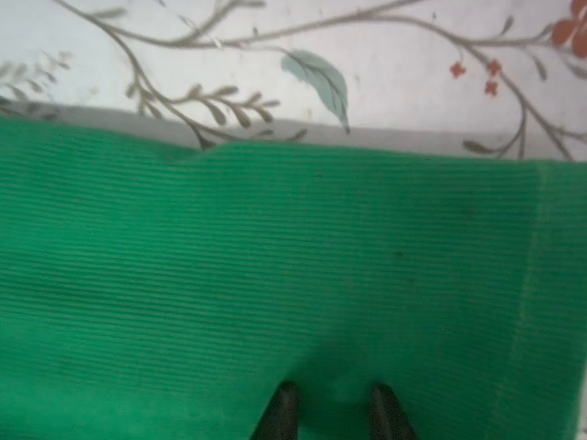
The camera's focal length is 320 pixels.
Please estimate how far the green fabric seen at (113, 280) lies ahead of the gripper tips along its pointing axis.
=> Approx. 1.7 centimeters
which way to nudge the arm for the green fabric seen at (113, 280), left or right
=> Left
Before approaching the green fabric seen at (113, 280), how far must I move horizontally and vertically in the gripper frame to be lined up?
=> 6.5 centimeters to the left; 3.0 centimeters up
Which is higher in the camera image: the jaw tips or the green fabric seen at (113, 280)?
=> The green fabric seen at (113, 280)
